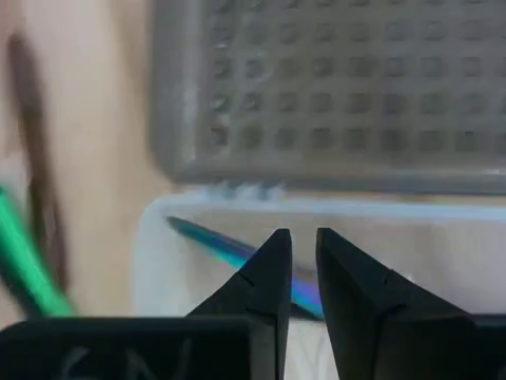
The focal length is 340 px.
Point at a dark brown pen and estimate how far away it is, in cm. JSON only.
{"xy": [49, 232], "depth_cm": 18.5}
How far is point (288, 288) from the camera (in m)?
0.075
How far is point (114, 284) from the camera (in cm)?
18.2
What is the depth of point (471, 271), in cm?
15.8
